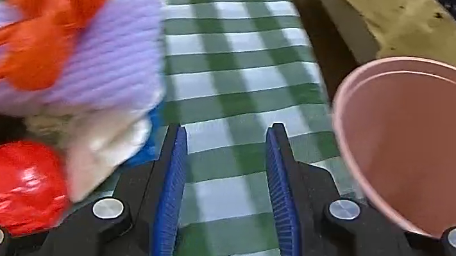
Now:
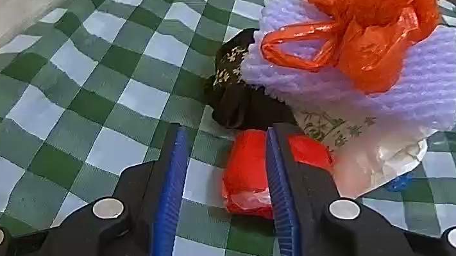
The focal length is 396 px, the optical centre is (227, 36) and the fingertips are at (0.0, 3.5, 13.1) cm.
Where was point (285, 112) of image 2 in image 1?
[10, 121]
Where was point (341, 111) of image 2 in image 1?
[49, 108]
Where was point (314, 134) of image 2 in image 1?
[48, 135]
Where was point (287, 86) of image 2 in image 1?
out of view
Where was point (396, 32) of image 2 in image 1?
[43, 20]
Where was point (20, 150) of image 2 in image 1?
out of view
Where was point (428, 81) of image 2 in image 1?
[111, 60]
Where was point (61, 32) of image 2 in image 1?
out of view
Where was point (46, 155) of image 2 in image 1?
out of view
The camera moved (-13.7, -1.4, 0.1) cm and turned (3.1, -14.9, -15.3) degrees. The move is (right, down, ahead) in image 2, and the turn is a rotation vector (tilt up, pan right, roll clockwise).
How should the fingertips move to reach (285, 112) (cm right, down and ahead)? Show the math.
In image 1: (10, 121)
Lens distortion: too large to triangulate
Estimated depth ≈ 26.9 cm
Right of the camera = (x - centre x) * depth / focal length = (285 - 227) * 26.9 / 396 = 3.9 cm
Down from the camera = (y - centre y) * depth / focal length = (112 - 36) * 26.9 / 396 = 5.2 cm
Offset = (right, down, depth) - fingertips = (3.9, 5.2, 26.9) - (0.0, 3.5, 13.1) = (3.9, 1.7, 13.8) cm
Between the fingers? no
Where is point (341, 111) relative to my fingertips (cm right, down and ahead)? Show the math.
In image 1: (49, 108)
Lens distortion: too large to triangulate
Estimated depth ≈ 25.2 cm
Right of the camera ≈ 7.6 cm
Down from the camera ≈ 4.9 cm
Offset = (right, down, depth) - fingertips = (7.6, 4.9, 25.2) - (0.0, 3.5, 13.1) = (7.6, 1.4, 12.1) cm
Between the fingers? no
